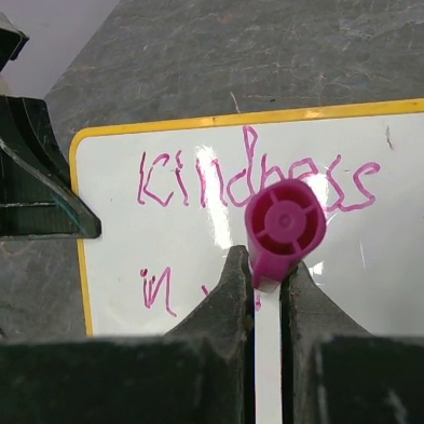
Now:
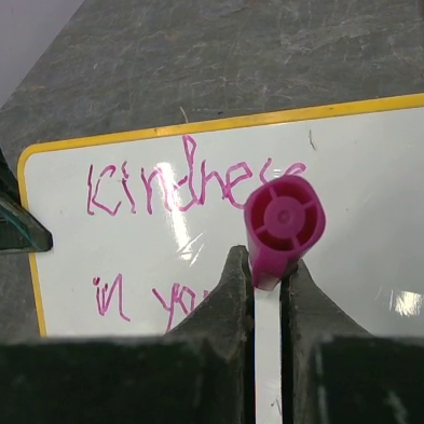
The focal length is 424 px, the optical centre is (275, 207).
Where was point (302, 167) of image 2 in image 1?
[376, 167]
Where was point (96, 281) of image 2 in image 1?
[143, 272]
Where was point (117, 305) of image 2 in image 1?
[163, 299]
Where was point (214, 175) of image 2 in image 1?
[275, 170]
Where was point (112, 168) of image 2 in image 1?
[166, 157]
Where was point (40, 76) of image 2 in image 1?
[91, 56]
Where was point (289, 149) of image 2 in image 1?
[362, 146]
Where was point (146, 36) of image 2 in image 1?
[197, 18]
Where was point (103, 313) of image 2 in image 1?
[148, 305]
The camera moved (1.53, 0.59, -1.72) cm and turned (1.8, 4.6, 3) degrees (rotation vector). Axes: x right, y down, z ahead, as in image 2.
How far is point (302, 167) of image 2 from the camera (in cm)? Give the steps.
Same point in image 1: (376, 167)
Lens distortion: small
Without the rotation = (376, 167) rotated by (-1.8, -4.6, -3) degrees = (339, 177)
Parallax in x = 339 − 302 = 37 px
Pixels from centre = 339 − 275 = 64 px
Depth = (focal length × move right − pixels from centre × move ahead) / parallax = (424 × 1.53 − 64 × (-1.72)) / 37 = (648.72 − (-110.08)) / 37 = 758.8 / 37 = 20.5 cm
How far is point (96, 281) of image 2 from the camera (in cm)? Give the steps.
Same point in image 1: (143, 272)
Lens distortion: small
Without the rotation = (143, 272) rotated by (-1.8, -4.6, -3) degrees = (108, 296)
Parallax in y = 296 − 281 = 15 px
Pixels from centre = 296 − 207 = 89 px
Depth = (focal length × move down − pixels from centre × move ahead) / parallax = (424 × 0.59 − 89 × (-1.72)) / 15 = (250.16 − (-153.08)) / 15 = 403.24 / 15 = 26.9 cm
